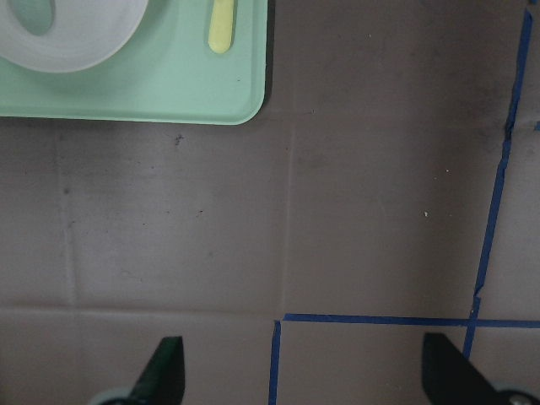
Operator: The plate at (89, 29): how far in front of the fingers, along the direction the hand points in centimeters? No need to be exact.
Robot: 25 cm forward.
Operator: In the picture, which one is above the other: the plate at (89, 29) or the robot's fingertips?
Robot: In the picture, the plate at (89, 29) is above the robot's fingertips.
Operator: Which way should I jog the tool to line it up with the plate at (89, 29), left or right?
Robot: Easy: left.
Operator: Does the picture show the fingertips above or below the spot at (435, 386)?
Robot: In the picture, the fingertips are above the spot at (435, 386).
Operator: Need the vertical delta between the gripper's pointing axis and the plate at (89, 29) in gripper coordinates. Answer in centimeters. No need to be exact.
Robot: About 21 cm up.
